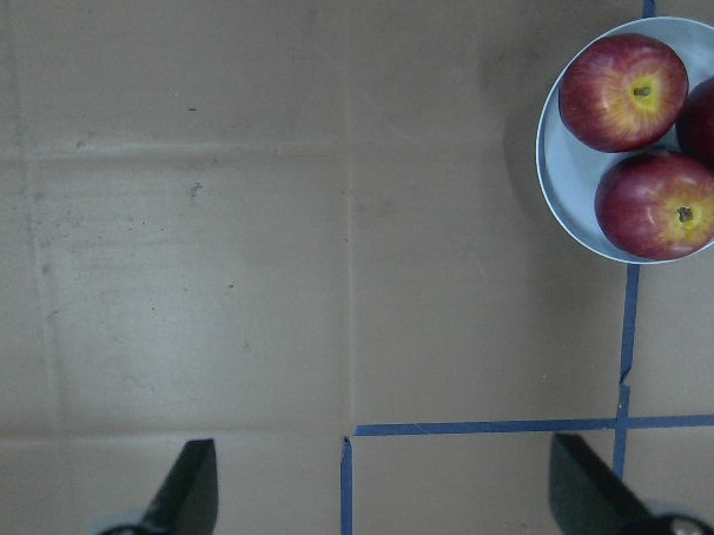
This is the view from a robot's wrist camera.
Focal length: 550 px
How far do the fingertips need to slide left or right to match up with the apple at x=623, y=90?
right 6.7 inches

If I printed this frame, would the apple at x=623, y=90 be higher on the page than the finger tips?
yes

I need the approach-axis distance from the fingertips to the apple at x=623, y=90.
around 8.3 inches

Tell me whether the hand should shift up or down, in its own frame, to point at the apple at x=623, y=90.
up

